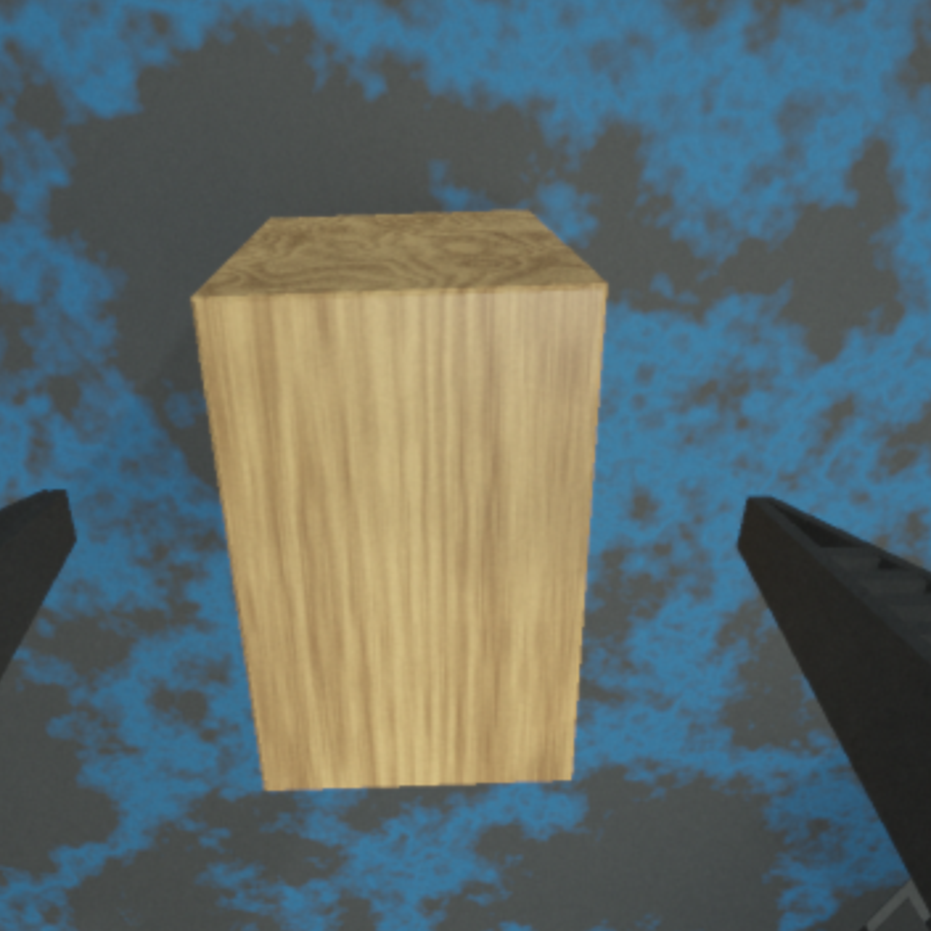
Operator: How far away along the pointing direction is the spot at pixel (786, 226) from the gripper fingertips? Use metres.
Robot: 0.049m ahead.
Operator: Please state the horizontal and vertical adjustment that aligns the gripper's axis with the block at (405, 490). Use metres.
Robot: Move the gripper 0.000m left and 0.013m up.
Operator: Relative to my gripper, is the spot at pixel (786, 226) on the left or the right?
Robot: Right.
Operator: In the wrist camera's image, what's the vertical gap between the spot at pixel (786, 226) and the gripper's pointing direction? Use metres.
Robot: Estimate: 0.035m up.
